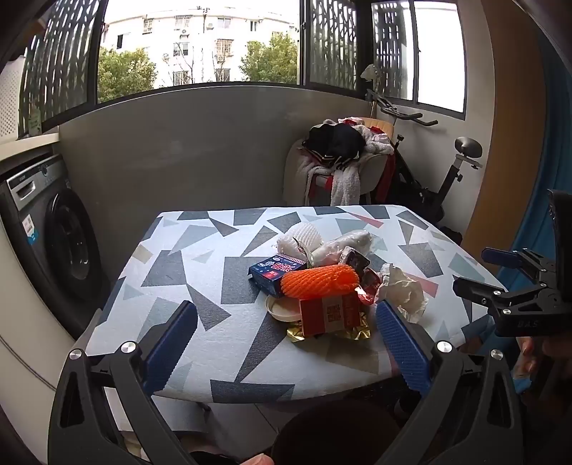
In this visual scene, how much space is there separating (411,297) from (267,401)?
295mm

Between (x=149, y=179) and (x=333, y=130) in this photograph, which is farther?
(x=333, y=130)

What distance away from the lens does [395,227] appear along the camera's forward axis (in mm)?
641

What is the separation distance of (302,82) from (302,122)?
1.312 feet

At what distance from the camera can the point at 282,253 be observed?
453 mm

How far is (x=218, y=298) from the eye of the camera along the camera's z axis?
398 mm

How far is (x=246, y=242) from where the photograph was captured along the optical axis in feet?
1.84

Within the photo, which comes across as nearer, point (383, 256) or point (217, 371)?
point (217, 371)

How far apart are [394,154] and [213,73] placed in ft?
4.11

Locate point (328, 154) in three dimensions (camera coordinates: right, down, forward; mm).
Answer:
(245, -461, 1139)

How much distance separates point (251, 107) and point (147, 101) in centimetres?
61.1

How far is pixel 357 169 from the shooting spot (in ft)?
3.55

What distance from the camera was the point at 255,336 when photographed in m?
0.33

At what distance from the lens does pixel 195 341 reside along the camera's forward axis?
313 millimetres

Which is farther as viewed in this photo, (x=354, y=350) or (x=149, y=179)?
(x=149, y=179)

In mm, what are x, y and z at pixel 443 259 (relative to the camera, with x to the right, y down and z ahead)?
(437, 61, 488)

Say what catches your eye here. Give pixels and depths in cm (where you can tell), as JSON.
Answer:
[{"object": "gold foil", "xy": [357, 330], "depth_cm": 31.6}, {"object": "blue box", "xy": [275, 273], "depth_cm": 38.1}, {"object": "orange foam net", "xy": [318, 283]}, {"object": "red carton", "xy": [328, 315], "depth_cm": 30.4}]

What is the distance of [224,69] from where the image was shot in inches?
42.42
